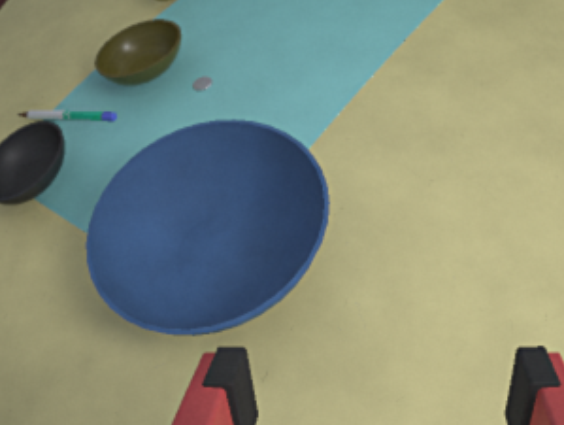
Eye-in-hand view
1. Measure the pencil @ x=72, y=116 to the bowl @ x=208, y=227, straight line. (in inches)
Looks like 7.9 in.
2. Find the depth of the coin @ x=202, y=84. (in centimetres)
It's about 45.6 cm away.
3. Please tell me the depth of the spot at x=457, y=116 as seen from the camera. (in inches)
I'd say 15.5 in.
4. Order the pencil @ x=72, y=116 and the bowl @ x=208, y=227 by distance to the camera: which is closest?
The bowl, by the look of it.
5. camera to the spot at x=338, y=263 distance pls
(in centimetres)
Approximately 33.4 cm.
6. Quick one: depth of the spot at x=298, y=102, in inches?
It's roughly 16.7 in from the lens.
